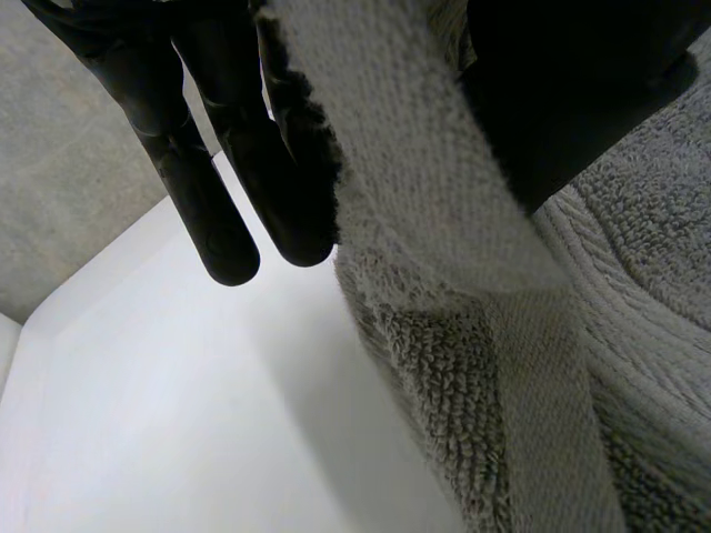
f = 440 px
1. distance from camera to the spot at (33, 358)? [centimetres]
43.8 centimetres
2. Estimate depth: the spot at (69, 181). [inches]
21.3 inches
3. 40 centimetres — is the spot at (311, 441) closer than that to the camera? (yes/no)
yes
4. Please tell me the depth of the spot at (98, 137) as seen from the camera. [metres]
0.537 metres
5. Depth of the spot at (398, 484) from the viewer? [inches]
6.1 inches
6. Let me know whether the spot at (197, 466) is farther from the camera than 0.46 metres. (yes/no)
no
